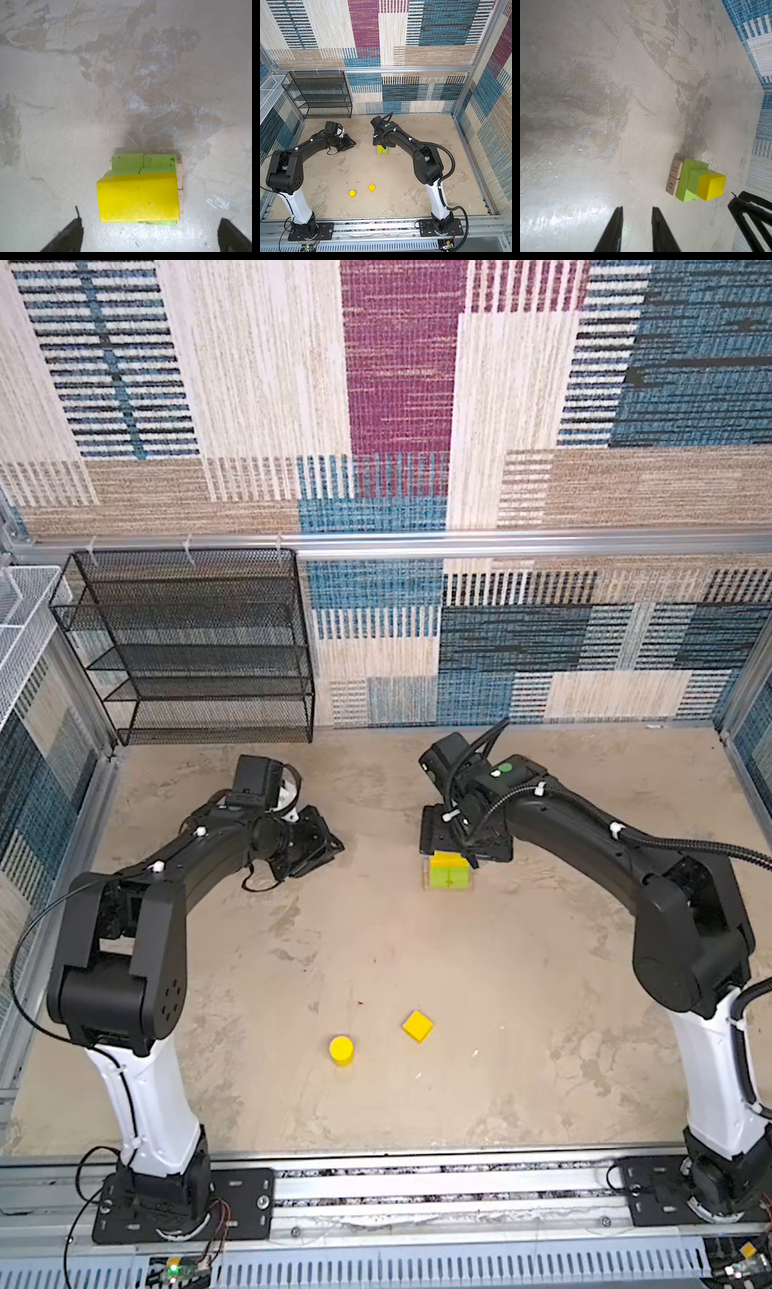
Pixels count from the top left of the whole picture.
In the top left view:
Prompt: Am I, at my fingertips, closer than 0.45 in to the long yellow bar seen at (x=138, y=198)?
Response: nope

